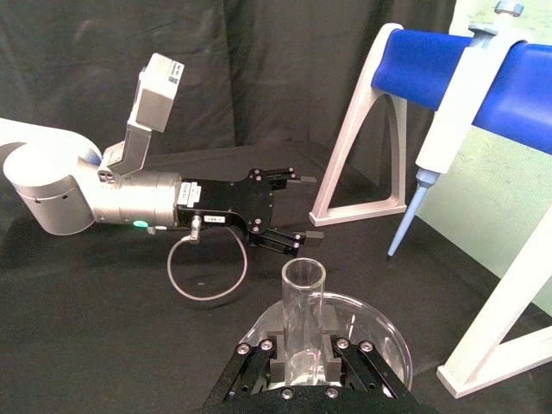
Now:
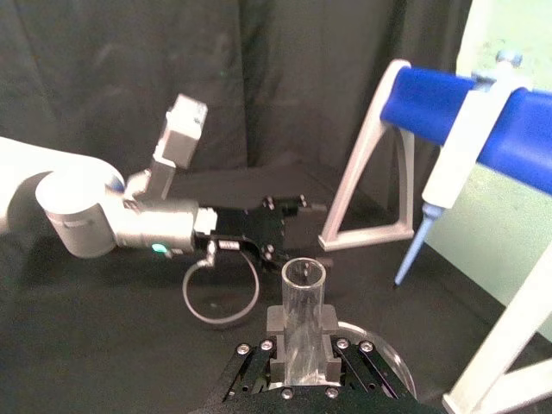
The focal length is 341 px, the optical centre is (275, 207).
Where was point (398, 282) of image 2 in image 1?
[390, 256]
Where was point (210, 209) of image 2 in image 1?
[194, 182]
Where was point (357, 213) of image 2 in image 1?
[348, 189]
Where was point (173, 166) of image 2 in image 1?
[149, 131]
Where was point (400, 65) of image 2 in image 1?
[392, 28]
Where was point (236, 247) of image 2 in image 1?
[222, 221]
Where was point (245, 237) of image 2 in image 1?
[231, 211]
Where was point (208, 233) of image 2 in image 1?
[191, 206]
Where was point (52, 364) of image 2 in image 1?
[30, 347]
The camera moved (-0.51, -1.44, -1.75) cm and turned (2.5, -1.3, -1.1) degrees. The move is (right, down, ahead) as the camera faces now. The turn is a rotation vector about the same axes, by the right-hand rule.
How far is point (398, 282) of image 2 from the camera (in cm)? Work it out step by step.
Same point in image 1: (390, 256)
Lens distortion: small
With the camera's turn undone = (390, 256) rotated by (-2.5, 1.3, 1.1) degrees = (398, 274)
Shift in y = 274 - 282 = -8 px, too small to triangulate
Depth: about 37.2 cm
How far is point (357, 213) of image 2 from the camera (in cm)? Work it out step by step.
Same point in image 1: (348, 189)
Lens distortion: small
With the camera's turn undone = (348, 189) rotated by (-2.5, 1.3, 1.1) degrees = (356, 205)
Shift in y = 205 - 213 = -8 px, too small to triangulate
Depth: about 63.9 cm
